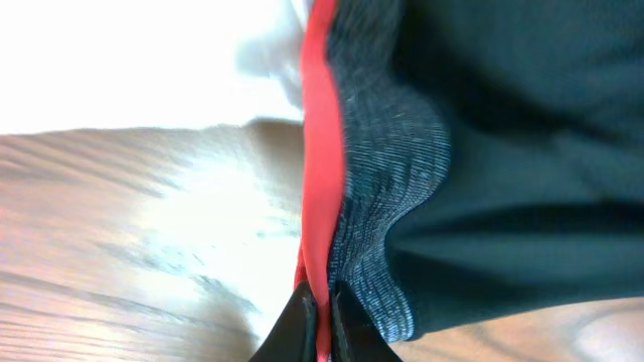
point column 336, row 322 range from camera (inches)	2.8
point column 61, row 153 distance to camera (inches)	6.8
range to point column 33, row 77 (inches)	6.4
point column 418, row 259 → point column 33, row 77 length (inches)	9.6
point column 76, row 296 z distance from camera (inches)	7.6
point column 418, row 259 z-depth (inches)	8.8
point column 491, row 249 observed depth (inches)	9.1
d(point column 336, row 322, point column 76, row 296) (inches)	7.8
